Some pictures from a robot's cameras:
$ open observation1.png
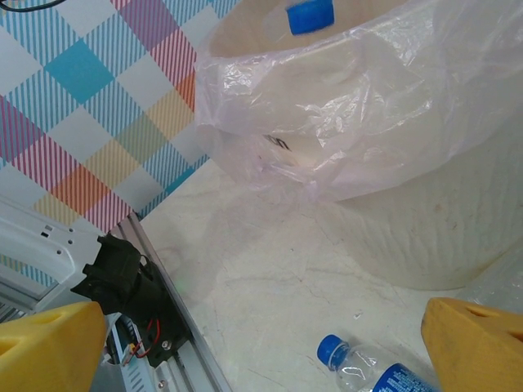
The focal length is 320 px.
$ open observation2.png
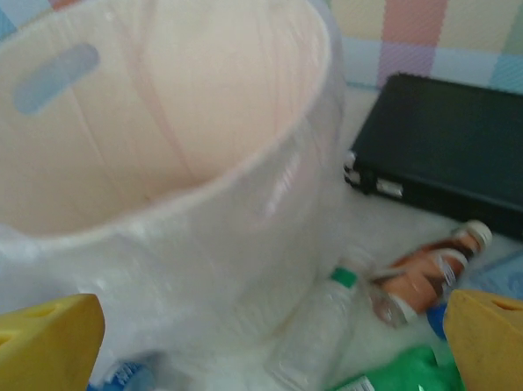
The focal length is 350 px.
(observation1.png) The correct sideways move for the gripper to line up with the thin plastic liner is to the right.
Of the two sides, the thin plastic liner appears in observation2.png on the left.
